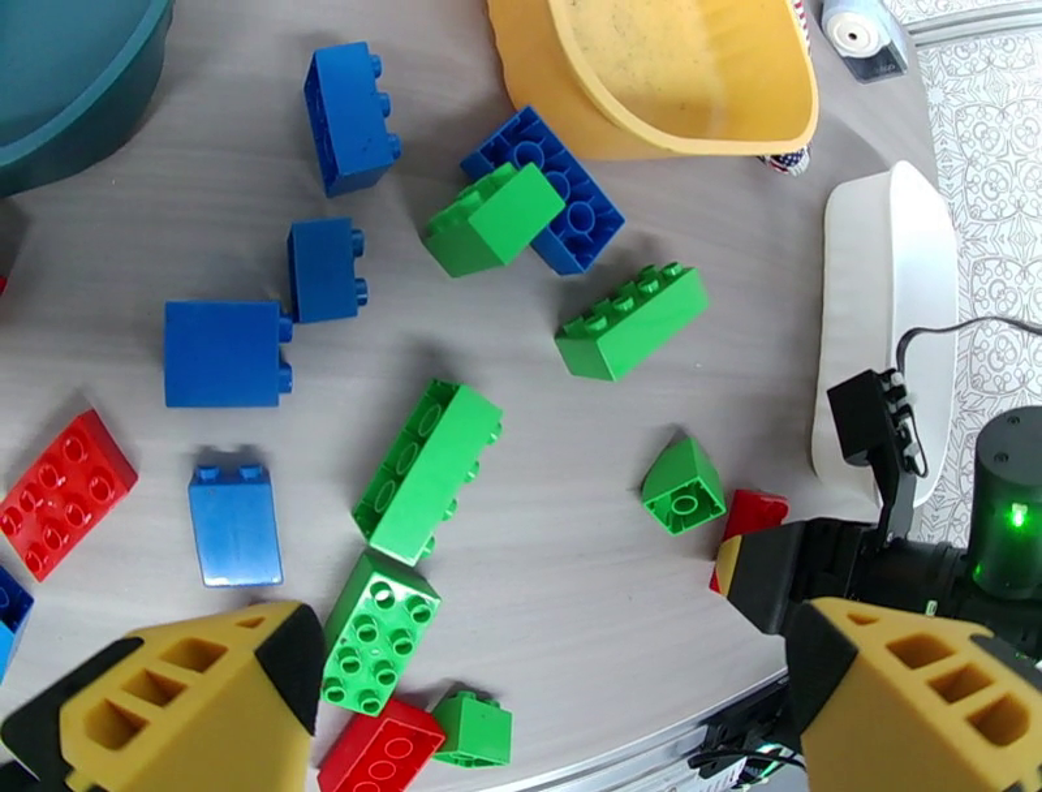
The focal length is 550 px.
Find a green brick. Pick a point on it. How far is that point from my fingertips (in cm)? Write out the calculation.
Where the fingertips would meet: at (549, 656), depth: about 9.0 cm
Green brick: at (602, 344), depth: about 21.2 cm
Forward = object depth - fingertip depth = 21.2 - 9.0 = 12.2 cm
Right of the fingertips: about 2.3 cm
Down from the fingertips: about -6.6 cm
Distance = sqrt(forward^2 + right^2 + down^2) = sqrt(12.2^2 + 2.3^2 + (-6.6)^2) = 14.1 cm
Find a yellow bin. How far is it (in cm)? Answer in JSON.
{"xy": [631, 78], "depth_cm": 24.3}
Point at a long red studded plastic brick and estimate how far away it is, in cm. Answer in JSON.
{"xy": [81, 477], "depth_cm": 12.7}
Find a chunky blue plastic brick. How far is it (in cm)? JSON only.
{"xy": [349, 111], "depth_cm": 15.4}
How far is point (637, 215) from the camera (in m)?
0.257
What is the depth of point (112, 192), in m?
0.138
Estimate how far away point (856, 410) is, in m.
0.250
